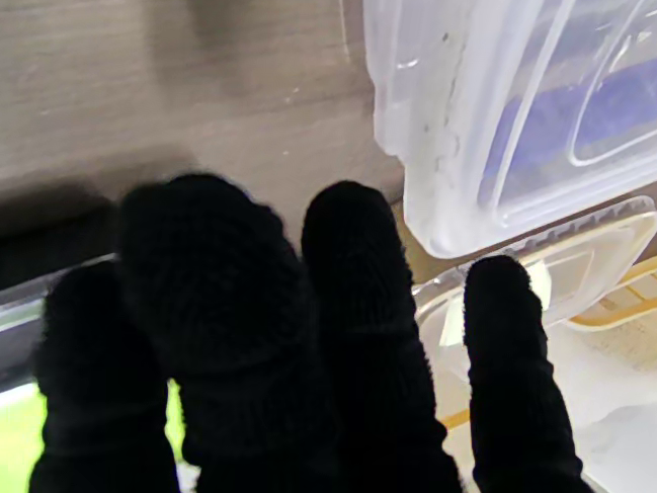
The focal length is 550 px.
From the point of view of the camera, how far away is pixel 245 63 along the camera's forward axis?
0.17 m

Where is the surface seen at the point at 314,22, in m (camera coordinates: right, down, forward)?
(-0.004, -0.068, 0.173)

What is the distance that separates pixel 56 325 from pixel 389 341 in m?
0.05

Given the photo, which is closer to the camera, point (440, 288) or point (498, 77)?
point (498, 77)

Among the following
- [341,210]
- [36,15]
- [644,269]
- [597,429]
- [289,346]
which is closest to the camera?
[289,346]

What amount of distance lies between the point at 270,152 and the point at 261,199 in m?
0.03

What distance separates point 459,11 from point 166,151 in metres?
0.12

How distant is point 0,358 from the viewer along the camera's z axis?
162mm

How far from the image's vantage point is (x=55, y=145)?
17.2 cm

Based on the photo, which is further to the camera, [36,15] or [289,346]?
[36,15]

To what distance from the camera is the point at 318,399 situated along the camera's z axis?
0.06 meters

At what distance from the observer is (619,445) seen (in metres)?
0.43

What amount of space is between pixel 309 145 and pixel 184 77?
2.32 inches

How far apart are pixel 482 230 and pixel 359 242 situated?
0.09 meters

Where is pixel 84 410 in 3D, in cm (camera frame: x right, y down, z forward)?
(-3.4, 2.3, 7.9)

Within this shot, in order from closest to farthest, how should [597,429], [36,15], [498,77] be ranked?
[498,77], [36,15], [597,429]

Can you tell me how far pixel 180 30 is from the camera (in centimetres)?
15.8

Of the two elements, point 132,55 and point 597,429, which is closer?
point 132,55

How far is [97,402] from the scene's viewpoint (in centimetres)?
7.8

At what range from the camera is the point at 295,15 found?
0.554 ft

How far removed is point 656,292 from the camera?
21.93 inches

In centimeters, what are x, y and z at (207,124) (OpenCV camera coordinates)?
(-3.9, -4.0, 18.8)

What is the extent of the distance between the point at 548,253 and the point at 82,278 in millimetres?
224
